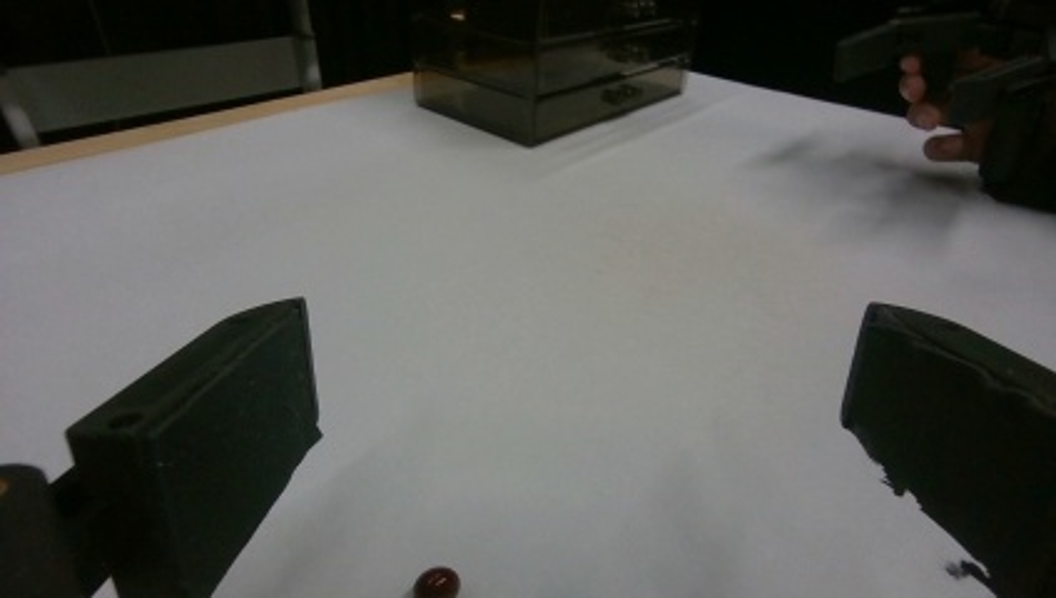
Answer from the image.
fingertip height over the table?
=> 7.2 cm
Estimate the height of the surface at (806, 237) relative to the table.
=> 0.0 cm
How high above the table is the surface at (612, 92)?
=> 2.2 cm
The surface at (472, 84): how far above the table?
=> 3.1 cm
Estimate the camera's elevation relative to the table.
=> 14.5 cm
